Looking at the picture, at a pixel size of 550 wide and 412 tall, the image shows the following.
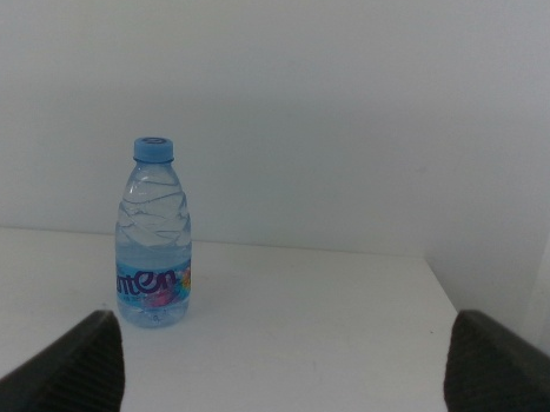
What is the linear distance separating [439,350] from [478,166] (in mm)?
245

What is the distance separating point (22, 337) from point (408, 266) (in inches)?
16.66

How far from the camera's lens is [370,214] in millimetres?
651

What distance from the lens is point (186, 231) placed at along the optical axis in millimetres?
464

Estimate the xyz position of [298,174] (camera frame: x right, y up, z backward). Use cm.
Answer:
(2.8, 3.7, -63.3)

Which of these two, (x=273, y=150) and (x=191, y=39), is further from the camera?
(x=273, y=150)

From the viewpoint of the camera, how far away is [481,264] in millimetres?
674

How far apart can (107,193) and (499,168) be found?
1.524 feet

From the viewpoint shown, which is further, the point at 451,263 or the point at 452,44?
the point at 451,263

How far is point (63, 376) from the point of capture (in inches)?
3.42

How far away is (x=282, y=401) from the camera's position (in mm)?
398

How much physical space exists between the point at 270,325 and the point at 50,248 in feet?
0.907

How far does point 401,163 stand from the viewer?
62.8 cm

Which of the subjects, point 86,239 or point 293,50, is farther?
point 86,239

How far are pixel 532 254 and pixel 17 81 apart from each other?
64.2 centimetres

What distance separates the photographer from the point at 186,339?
45.5 cm

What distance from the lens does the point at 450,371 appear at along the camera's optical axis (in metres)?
0.119

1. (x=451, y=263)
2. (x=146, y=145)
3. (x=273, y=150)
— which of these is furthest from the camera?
(x=451, y=263)

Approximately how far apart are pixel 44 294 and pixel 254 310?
201 mm

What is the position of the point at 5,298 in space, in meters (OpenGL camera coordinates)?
(-0.249, -0.085, -0.487)

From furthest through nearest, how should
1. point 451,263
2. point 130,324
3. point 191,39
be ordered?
point 451,263 → point 191,39 → point 130,324

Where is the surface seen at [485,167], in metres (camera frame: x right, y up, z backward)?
(0.245, 0.044, -0.630)

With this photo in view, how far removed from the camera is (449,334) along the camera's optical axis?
0.511m
